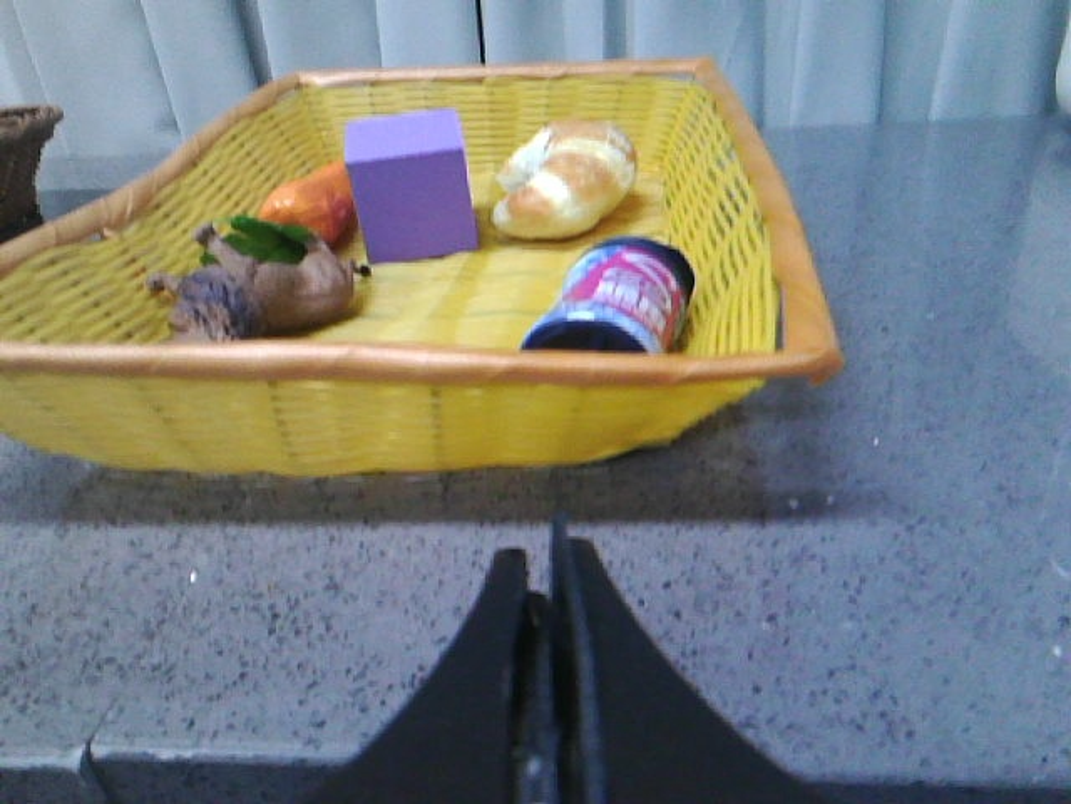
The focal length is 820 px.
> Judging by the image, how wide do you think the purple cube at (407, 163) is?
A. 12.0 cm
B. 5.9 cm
B
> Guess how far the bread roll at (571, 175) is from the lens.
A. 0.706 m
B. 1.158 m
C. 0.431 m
C
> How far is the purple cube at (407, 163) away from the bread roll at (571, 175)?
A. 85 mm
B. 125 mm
A
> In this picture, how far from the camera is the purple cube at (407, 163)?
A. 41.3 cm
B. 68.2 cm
A
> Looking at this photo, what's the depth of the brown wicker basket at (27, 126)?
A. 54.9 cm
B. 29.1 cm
A
